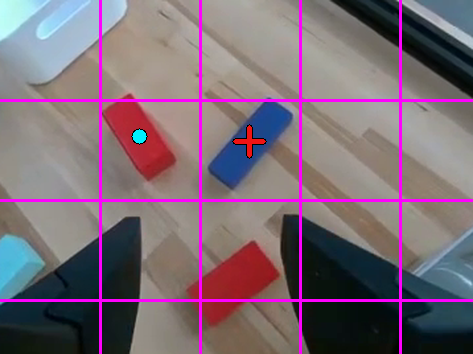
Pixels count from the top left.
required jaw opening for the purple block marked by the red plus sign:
27 millimeters
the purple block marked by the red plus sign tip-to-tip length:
79 millimeters
